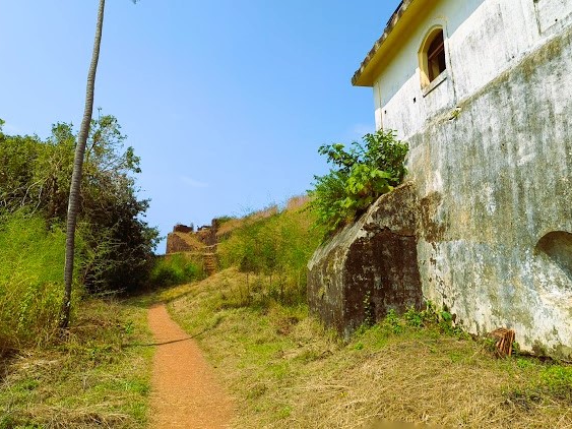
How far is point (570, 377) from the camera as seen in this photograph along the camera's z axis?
3613mm

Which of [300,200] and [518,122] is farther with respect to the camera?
[300,200]

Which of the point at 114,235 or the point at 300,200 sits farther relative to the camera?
the point at 300,200

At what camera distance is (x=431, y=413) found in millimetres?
3365

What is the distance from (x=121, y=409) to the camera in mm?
4488

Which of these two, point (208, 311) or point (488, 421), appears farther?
point (208, 311)

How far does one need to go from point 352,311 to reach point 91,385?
3.79m

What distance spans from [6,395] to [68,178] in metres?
10.4

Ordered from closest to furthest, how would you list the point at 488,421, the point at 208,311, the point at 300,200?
the point at 488,421, the point at 208,311, the point at 300,200

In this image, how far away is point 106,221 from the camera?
51.9ft

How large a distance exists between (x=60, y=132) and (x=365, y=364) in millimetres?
14340

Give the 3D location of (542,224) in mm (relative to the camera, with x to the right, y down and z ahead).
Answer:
(2698, 103, 4248)

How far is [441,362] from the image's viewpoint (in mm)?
4424

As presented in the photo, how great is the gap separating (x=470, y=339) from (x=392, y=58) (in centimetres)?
546

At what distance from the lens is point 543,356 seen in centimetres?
430

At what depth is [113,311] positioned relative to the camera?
35.7ft

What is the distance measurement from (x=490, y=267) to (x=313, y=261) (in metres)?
3.76

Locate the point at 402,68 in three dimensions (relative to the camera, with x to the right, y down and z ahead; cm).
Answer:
(220, -274, 753)

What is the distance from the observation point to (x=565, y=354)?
13.2 ft

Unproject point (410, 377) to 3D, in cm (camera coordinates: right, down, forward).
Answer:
(127, 166, 407)

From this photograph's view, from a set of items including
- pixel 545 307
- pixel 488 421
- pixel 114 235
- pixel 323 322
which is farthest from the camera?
pixel 114 235

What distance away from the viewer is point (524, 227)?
4481 mm

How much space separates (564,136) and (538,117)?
1.32 feet
